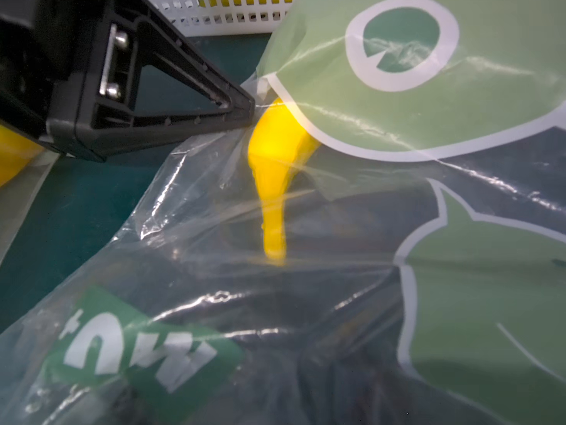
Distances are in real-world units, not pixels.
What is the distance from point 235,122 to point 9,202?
162mm

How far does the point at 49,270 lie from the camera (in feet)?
0.447

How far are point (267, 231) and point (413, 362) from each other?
0.249 feet

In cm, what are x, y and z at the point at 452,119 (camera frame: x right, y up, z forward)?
(7.2, 3.8, 11.8)

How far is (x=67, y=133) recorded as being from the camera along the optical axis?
0.324ft

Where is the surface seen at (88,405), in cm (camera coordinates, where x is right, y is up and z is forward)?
(-4.7, -4.3, 6.0)

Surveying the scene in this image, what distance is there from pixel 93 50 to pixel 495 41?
16.8cm

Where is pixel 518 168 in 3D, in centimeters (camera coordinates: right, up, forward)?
(10.0, 1.8, 12.2)

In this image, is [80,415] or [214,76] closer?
[80,415]

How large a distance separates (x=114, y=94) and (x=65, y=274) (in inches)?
3.91

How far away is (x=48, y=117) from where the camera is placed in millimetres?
97

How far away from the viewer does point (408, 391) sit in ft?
0.245

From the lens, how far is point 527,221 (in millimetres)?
117

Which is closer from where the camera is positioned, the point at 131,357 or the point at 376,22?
the point at 131,357

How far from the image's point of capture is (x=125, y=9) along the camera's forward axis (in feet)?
0.347

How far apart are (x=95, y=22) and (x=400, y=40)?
0.136 m

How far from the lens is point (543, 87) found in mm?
108

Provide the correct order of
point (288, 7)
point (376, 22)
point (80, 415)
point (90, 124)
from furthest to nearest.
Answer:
point (288, 7)
point (376, 22)
point (90, 124)
point (80, 415)

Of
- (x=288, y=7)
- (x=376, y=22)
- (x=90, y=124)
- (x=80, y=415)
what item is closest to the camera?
(x=80, y=415)

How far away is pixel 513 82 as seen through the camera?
11.0 cm

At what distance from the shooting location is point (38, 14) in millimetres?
76

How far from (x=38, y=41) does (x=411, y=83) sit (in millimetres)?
148

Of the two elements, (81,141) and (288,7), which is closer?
(81,141)
